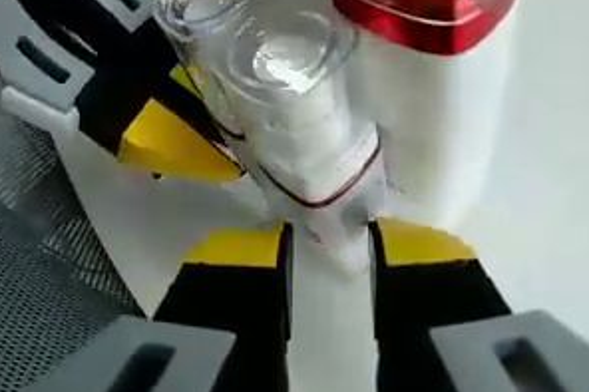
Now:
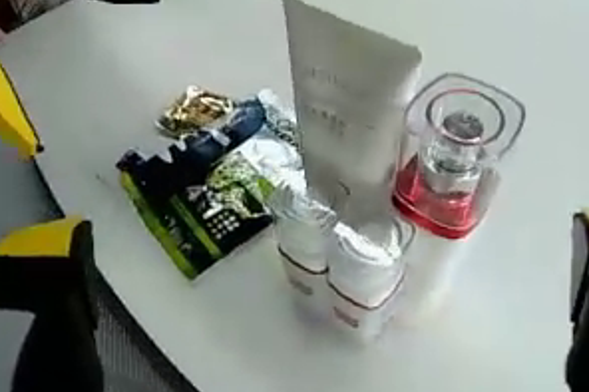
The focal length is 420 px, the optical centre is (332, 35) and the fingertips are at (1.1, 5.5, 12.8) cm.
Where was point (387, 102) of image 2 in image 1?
out of view
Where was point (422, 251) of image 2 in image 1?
[400, 98]
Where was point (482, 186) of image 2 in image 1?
out of view
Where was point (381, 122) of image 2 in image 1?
out of view
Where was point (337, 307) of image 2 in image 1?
[287, 206]
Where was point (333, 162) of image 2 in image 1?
out of view
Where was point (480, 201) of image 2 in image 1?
out of view
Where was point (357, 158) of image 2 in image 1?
out of view
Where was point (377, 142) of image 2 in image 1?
out of view
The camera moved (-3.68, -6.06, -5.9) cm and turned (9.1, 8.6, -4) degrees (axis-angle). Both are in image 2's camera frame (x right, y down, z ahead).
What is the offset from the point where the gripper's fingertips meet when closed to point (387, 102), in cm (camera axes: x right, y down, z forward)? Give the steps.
In image 1: out of view, so can't triangulate
Depth ≈ 14.4 cm
Right of the camera = (x - centre x) * depth / focal length = (387 - 332) * 14.4 / 420 = 1.9 cm
Down from the camera = (y - centre y) * depth / focal length = (102 - 35) * 14.4 / 420 = 2.3 cm
From the fingertips = (right, down, depth) - fingertips = (1.9, 2.3, 14.4) - (1.1, 5.5, 12.8) = (0.8, -3.2, 1.6) cm
Between the fingers? no
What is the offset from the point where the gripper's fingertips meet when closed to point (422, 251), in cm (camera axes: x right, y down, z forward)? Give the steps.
In image 1: (400, 98)
Lens distortion: too large to triangulate
Depth ≈ 14.9 cm
Right of the camera ≈ 3.6 cm
Down from the camera ≈ 8.6 cm
From the fingertips = (right, down, depth) - fingertips = (3.6, 8.6, 14.9) - (1.1, 5.5, 12.8) = (2.5, 3.1, 2.1) cm
Between the fingers? no
